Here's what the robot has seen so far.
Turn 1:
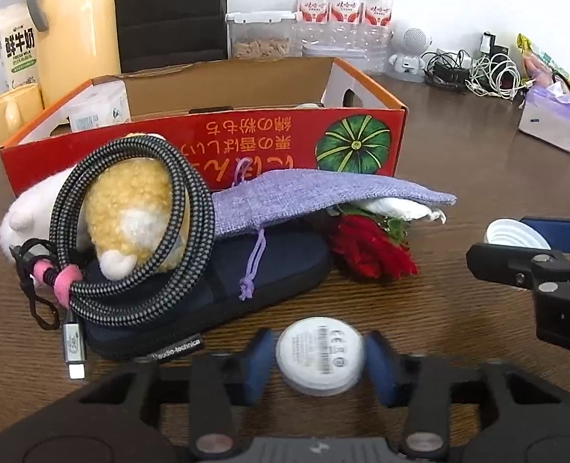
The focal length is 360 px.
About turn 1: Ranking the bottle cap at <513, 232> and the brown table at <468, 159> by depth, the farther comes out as the brown table.
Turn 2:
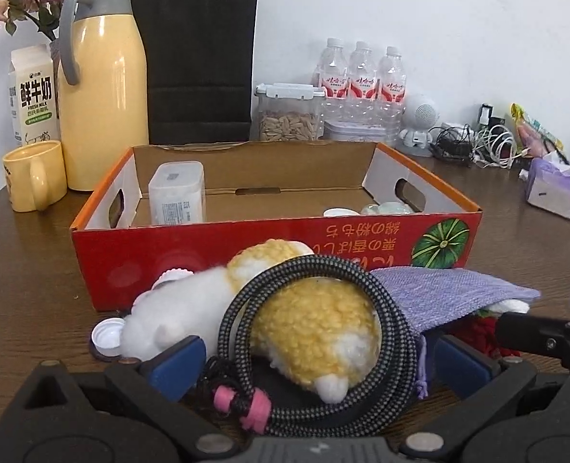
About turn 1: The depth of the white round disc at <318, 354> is 13.7cm.
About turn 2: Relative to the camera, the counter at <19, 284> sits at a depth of 27.2cm.
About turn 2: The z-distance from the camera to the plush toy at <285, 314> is 15.8cm.
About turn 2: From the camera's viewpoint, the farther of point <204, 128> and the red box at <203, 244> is point <204, 128>.
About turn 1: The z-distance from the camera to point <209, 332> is 17.7cm.
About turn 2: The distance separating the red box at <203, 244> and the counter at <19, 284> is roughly 20.6cm.
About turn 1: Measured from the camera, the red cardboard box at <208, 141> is 24.5cm away.
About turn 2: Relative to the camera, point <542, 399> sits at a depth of 6.9cm.
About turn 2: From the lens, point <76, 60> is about 37.9cm away.
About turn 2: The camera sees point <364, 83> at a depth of 66.7cm.
